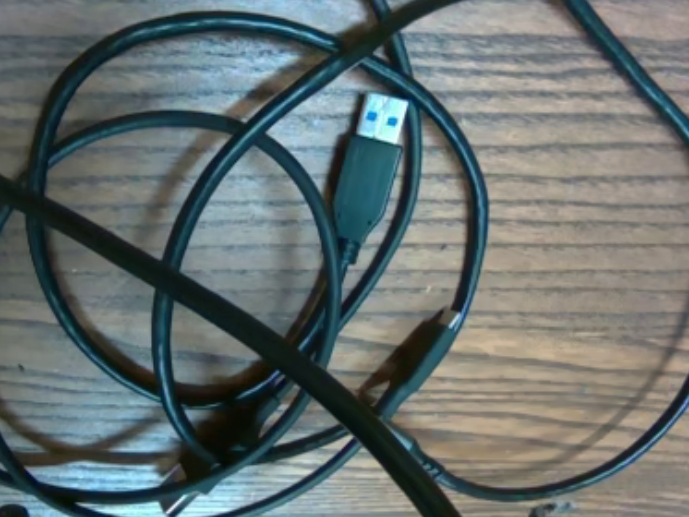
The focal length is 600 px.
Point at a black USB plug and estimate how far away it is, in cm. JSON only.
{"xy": [372, 146], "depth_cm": 16.8}
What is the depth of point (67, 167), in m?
0.16
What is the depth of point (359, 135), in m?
0.17
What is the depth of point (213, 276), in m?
0.18
